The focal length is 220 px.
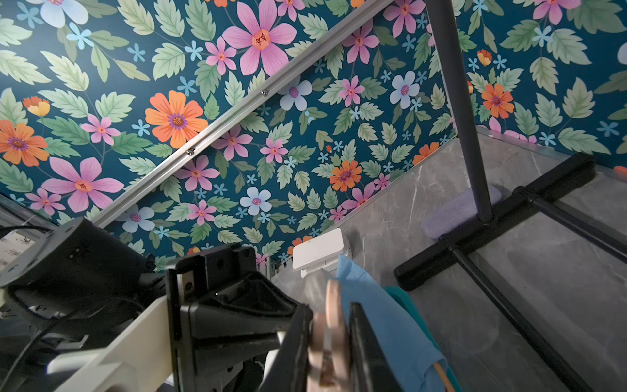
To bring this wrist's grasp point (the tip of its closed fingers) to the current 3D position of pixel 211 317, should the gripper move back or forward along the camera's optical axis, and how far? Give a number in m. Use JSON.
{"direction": "forward", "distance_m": 0.054}

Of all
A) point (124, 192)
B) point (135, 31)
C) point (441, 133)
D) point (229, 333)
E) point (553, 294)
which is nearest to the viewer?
point (229, 333)

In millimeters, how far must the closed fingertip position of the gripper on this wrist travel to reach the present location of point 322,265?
474

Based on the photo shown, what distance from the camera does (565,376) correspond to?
0.824 feet

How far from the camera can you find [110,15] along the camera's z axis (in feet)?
1.283

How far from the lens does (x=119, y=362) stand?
11.6 centimetres

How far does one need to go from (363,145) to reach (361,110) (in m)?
0.091

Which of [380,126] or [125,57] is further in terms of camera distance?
[380,126]

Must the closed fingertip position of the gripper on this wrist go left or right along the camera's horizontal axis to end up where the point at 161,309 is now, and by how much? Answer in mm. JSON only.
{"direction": "left", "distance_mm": 114}

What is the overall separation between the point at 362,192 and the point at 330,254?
249 millimetres

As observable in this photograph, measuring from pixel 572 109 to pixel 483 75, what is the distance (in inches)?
7.30

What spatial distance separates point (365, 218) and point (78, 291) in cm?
54.4

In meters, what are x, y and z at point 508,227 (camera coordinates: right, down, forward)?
(0.325, 0.059, 0.387)

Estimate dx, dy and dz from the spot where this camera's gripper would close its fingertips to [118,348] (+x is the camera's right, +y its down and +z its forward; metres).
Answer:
(-0.110, 0.027, 0.022)

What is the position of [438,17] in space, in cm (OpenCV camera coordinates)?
(11.1, -15.7, 21.3)

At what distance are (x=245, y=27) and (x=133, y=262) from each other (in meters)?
0.442

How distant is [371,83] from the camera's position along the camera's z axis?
0.559 metres

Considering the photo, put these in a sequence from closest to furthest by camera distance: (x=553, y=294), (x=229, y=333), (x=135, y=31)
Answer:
(x=229, y=333), (x=553, y=294), (x=135, y=31)

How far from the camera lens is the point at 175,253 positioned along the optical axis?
0.643 m

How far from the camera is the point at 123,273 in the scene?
19.1 cm

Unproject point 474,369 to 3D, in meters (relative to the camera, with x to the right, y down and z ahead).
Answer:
(0.211, 0.235, 0.310)

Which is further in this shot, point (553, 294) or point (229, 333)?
point (553, 294)

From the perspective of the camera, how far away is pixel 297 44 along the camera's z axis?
481 millimetres

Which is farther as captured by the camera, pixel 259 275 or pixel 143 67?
pixel 143 67

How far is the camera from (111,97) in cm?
44.2

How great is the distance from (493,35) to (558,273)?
0.420 metres

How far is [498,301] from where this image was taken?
32.2cm
